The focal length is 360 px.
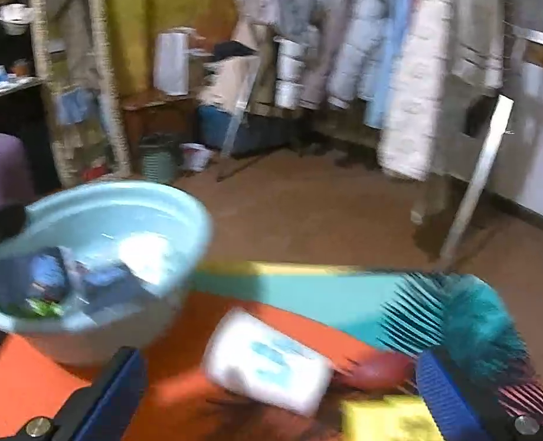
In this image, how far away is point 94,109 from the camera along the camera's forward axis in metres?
1.92

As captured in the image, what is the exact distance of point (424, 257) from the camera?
1.41 m

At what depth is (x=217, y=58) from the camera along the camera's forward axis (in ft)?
7.62

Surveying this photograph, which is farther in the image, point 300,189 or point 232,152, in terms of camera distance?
point 232,152

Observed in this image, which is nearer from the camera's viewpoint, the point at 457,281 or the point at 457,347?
the point at 457,347

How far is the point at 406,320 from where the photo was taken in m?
0.38

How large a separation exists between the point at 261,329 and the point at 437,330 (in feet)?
0.70

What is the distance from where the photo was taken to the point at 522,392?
27.5cm

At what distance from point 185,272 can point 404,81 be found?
0.85 m

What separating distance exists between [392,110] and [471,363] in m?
0.79

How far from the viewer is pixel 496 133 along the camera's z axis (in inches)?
42.99

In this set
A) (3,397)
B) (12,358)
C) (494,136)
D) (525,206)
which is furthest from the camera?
(525,206)

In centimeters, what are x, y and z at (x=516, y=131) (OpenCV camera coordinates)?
(132.2, -51.1, 160.7)

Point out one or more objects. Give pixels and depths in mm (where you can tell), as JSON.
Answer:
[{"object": "white packet", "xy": [267, 362], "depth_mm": 261}, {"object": "light-blue basin", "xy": [149, 306]}]

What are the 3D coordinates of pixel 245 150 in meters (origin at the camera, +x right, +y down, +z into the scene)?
(-0.163, -0.441, 2.269)

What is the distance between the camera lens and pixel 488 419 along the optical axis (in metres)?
0.06

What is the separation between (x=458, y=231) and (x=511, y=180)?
912 mm

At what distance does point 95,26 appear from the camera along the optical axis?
67.33 inches
